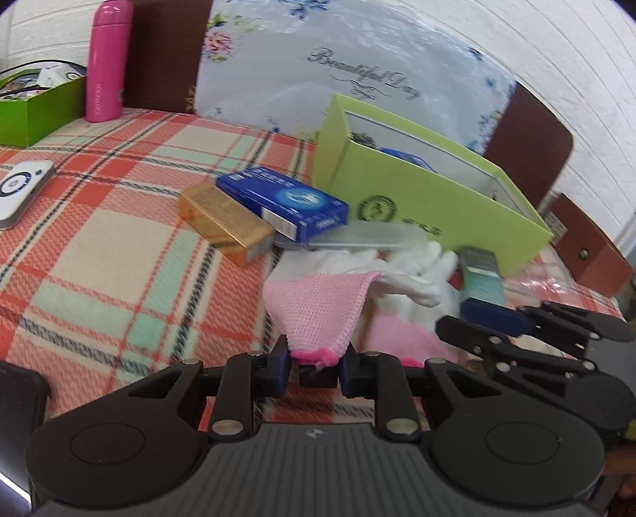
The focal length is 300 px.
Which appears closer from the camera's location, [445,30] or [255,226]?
[255,226]

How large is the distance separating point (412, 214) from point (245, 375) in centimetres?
21.7

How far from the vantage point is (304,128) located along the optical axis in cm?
41.7

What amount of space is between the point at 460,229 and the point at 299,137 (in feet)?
0.934

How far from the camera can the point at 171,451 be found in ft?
0.157

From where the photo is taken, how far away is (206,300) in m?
0.180

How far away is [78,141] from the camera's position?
9.86 inches

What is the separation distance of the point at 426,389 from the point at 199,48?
1.551ft

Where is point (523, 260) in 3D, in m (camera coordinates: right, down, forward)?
(0.258, -0.012, 0.297)

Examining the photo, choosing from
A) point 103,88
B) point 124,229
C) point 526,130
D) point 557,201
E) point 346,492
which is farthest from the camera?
point 557,201

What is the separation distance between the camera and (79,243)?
168mm

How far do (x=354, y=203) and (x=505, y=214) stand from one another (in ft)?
0.516

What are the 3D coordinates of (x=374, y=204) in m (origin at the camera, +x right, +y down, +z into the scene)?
(0.053, -0.057, 0.248)

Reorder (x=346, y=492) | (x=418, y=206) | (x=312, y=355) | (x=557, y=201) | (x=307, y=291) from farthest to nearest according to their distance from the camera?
(x=557, y=201) > (x=418, y=206) > (x=307, y=291) > (x=312, y=355) > (x=346, y=492)

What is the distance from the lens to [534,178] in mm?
446

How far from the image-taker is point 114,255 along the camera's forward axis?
0.573ft

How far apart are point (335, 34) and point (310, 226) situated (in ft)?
1.025

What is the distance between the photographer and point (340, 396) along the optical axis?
16.1 cm

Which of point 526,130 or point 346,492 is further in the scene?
point 526,130

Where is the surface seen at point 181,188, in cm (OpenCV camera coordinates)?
(-12.1, -7.5, 24.5)

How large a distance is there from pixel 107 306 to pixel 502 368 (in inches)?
8.70

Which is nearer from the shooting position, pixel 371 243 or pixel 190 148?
pixel 371 243

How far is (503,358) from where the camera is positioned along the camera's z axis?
121 mm
